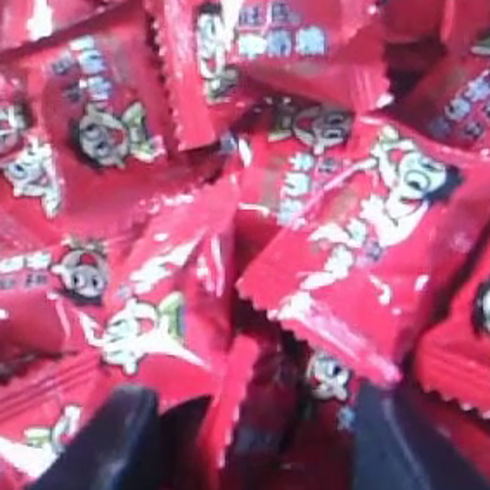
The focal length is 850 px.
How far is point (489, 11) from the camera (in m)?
0.14
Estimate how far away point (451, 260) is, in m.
0.12
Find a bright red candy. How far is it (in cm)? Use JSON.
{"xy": [392, 229], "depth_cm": 12.6}
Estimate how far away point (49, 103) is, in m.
0.15
